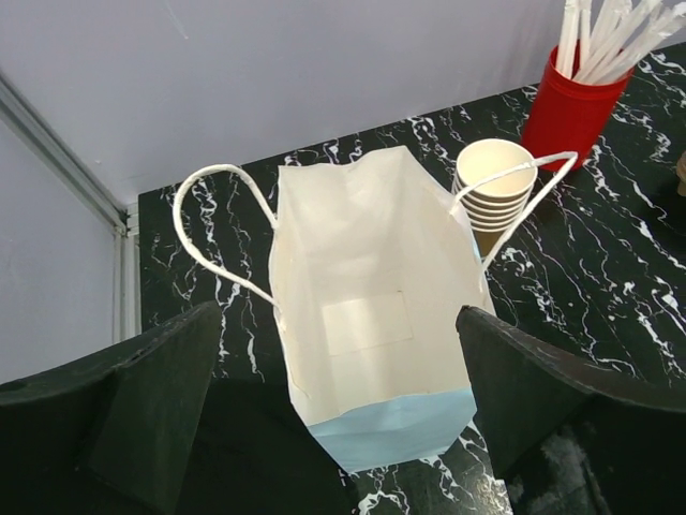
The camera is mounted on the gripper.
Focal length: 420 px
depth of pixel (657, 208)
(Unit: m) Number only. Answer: 0.598
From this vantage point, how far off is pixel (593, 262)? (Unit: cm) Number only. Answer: 56.5
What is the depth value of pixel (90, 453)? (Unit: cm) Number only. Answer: 7.4
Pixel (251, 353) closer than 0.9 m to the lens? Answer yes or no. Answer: yes
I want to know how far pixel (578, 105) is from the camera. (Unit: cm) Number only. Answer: 55.3
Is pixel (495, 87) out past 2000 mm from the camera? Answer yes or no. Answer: no
